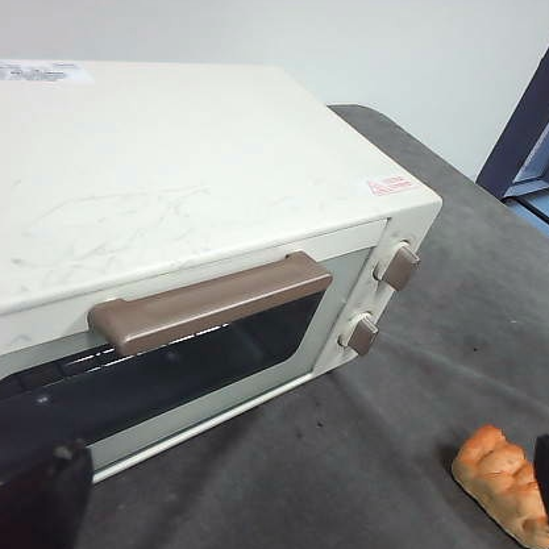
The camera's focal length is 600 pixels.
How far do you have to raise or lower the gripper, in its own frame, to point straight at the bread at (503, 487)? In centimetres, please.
Down by 22.8 cm
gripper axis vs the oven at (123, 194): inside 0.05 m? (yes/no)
No
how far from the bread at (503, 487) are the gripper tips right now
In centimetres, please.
~40.2 cm
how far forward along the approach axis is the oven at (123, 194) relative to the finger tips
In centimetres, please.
~20.5 cm
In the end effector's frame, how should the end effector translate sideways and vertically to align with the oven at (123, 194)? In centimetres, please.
Left by 10.0 cm / up by 2.0 cm
